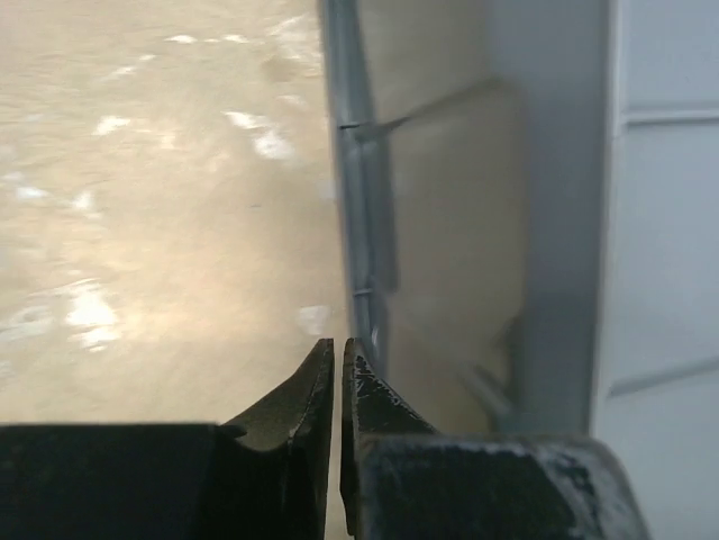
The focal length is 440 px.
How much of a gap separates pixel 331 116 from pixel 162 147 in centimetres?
8.2

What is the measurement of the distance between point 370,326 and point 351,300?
1.8 centimetres

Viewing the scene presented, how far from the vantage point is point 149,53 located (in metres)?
0.195

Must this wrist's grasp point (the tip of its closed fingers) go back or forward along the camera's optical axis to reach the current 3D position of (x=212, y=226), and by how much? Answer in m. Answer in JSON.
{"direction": "forward", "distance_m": 0.069}

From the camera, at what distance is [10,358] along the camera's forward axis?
8.31 inches

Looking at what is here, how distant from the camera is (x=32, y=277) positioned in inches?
8.09

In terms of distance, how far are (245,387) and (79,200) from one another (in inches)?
4.87

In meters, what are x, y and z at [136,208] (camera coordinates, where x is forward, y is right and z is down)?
(0.208, -0.110, -0.031)

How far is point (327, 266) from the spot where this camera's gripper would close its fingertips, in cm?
9.1

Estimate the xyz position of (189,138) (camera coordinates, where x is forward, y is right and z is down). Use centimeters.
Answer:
(20.6, -8.4, -6.4)

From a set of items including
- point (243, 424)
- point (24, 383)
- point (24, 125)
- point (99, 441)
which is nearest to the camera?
point (99, 441)

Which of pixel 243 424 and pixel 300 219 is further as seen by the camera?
pixel 300 219

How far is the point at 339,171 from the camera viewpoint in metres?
0.224

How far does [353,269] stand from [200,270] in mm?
78

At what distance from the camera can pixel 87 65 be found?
19.1 cm

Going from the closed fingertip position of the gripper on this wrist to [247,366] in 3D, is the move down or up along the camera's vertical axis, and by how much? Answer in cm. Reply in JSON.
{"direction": "down", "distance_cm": 2.5}

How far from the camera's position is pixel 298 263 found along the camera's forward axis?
0.756ft

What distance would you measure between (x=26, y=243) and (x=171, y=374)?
0.300 ft

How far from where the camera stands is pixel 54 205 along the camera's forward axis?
0.201 metres

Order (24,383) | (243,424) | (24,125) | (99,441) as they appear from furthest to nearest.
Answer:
(24,383) → (24,125) → (243,424) → (99,441)

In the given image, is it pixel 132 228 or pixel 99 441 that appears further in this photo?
pixel 132 228

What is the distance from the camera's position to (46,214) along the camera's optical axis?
20.1 centimetres

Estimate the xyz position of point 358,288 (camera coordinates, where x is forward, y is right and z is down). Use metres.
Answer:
(0.236, -0.003, 0.008)

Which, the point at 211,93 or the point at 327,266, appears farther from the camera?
the point at 327,266

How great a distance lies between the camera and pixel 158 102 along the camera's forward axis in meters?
0.200

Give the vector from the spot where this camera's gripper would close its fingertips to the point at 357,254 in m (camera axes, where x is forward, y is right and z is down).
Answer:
(0.084, 0.004, -0.035)
